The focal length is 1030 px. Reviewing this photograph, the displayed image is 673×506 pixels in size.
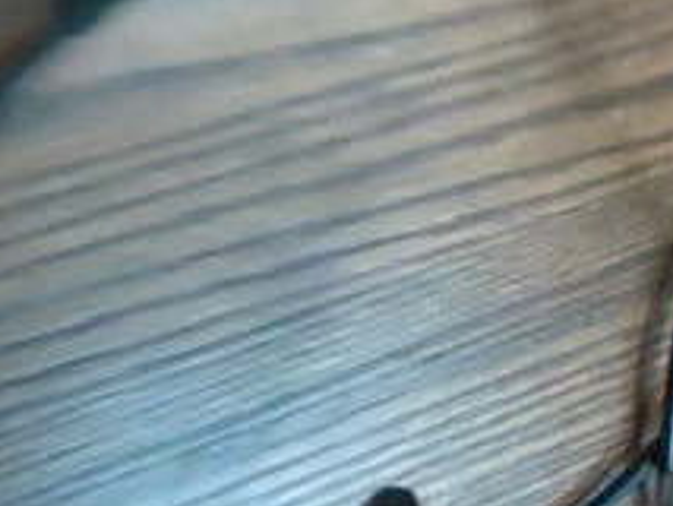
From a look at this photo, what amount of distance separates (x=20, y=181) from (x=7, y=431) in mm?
41

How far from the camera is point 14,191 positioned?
0.16 metres

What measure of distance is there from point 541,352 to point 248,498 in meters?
0.06

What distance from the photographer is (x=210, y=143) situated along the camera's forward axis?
167 mm

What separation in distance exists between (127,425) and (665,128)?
0.355 feet

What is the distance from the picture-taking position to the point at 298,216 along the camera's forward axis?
0.17 m

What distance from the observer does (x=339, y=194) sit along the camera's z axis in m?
0.17

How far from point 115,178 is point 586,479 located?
11.3cm

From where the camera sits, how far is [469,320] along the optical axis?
191mm

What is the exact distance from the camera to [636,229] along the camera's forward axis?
19.4cm

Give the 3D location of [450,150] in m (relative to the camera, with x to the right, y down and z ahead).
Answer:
(0.020, -0.018, 0.178)

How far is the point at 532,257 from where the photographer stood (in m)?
0.19

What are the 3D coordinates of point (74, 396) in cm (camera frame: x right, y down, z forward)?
(-4.0, 2.2, 17.6)

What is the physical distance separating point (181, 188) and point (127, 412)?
39 millimetres

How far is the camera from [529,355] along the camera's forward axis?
0.648ft

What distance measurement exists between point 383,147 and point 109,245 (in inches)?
1.79

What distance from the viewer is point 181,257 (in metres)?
0.17

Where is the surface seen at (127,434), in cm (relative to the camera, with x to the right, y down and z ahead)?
(-3.3, 2.9, 18.1)
